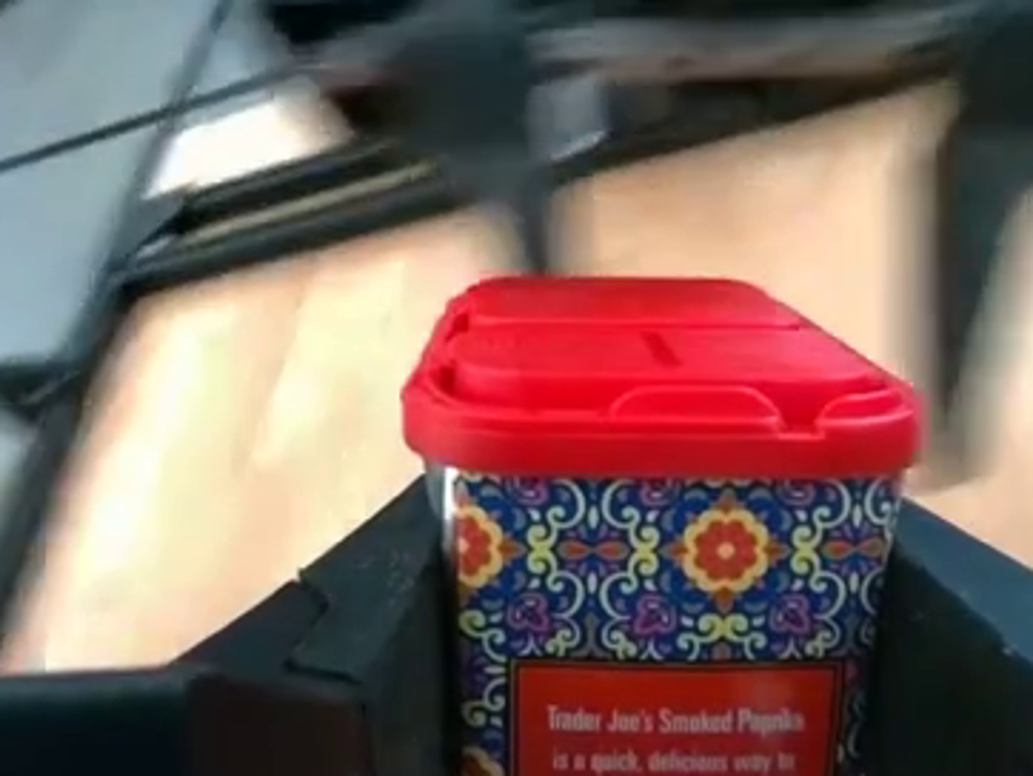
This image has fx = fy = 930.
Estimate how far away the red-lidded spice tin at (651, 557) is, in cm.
7.9
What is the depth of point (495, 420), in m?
0.076
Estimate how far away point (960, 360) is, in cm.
14.9
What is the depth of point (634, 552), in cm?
7.8
